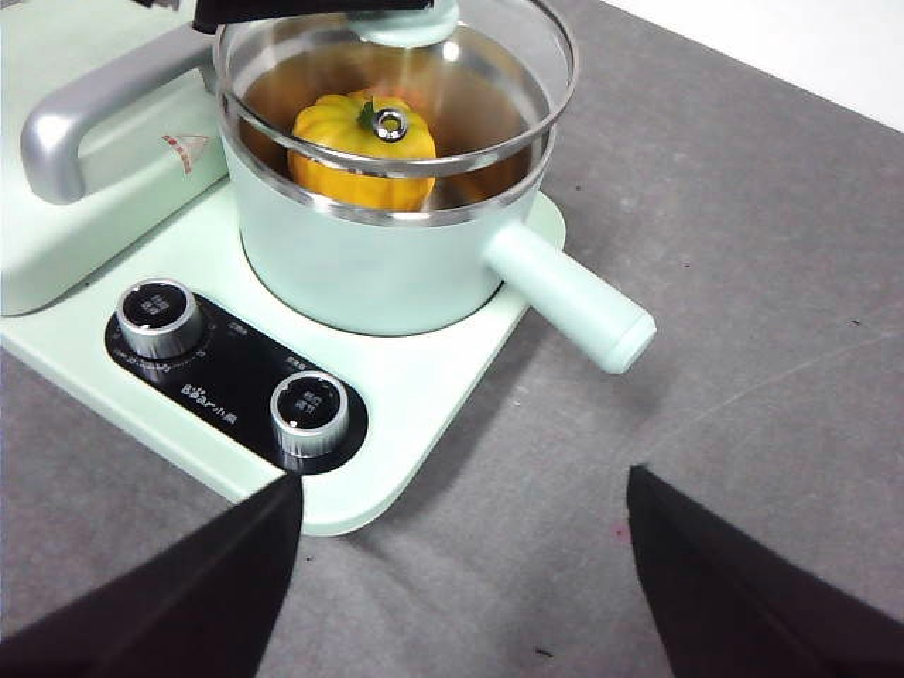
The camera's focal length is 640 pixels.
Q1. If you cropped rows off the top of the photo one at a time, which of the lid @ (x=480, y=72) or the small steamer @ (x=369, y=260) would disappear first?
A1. the lid

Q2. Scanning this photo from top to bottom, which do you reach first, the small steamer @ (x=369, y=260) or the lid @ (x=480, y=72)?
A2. the lid

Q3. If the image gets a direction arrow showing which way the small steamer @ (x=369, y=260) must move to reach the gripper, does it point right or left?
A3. right

